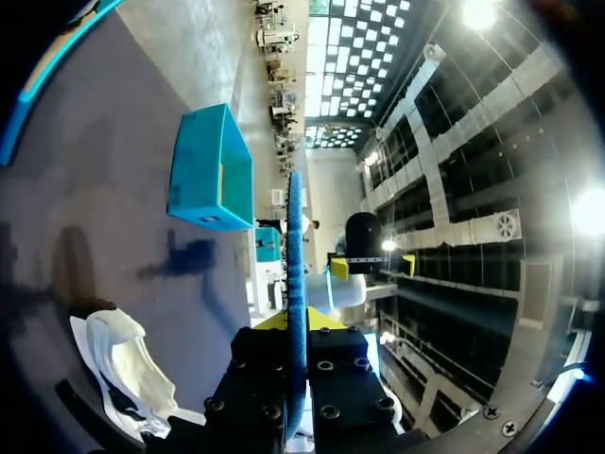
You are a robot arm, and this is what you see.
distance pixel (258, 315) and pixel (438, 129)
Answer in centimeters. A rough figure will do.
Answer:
roughly 667 cm
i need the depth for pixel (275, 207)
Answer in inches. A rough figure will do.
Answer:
Its depth is about 278 in.
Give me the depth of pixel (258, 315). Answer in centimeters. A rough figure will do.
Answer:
Approximately 153 cm.
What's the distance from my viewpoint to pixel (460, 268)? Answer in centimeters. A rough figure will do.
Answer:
Looks like 396 cm.
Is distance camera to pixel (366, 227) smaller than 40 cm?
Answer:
Yes.
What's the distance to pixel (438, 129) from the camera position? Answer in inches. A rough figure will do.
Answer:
Depth: 176 in.
